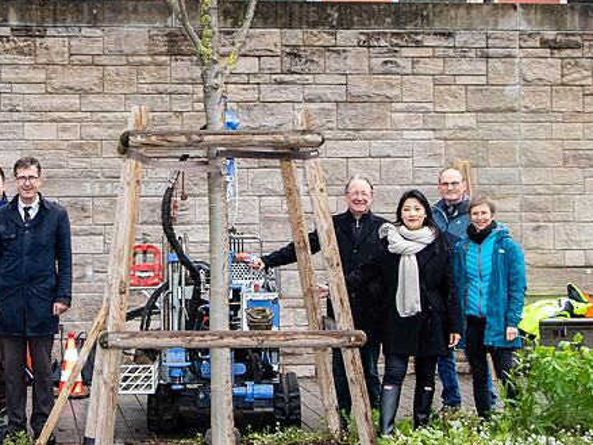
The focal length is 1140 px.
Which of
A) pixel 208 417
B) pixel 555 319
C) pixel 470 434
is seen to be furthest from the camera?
pixel 555 319

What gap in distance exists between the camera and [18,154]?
1119cm

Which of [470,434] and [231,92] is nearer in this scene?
[470,434]

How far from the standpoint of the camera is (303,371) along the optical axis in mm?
11522

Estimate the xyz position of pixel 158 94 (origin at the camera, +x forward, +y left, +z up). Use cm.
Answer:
(1138, 138, 129)

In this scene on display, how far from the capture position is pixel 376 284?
8.06 metres

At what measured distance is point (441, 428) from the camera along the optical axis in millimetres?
7697

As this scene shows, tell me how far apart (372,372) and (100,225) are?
13.1 ft

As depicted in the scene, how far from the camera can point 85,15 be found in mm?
11276

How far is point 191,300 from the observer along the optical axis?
8.14m

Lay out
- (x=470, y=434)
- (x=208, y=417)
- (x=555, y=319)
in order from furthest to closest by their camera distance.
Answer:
1. (x=555, y=319)
2. (x=208, y=417)
3. (x=470, y=434)

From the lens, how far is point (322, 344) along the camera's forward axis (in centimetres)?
664

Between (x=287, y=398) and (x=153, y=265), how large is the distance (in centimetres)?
179

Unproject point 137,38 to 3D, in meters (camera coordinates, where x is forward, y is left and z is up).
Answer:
(11.36, 1.60, 1.84)

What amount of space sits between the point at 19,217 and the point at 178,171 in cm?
115

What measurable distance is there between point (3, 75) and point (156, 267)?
10.3 feet

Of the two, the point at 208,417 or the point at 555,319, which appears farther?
the point at 555,319

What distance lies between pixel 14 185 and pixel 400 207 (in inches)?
187

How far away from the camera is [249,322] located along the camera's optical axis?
793 centimetres

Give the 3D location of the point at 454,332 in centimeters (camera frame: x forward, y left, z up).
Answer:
(805, -109, -76)

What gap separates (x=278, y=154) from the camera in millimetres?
7098

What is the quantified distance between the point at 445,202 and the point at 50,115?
4.29m

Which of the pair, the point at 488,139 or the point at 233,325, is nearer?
the point at 233,325
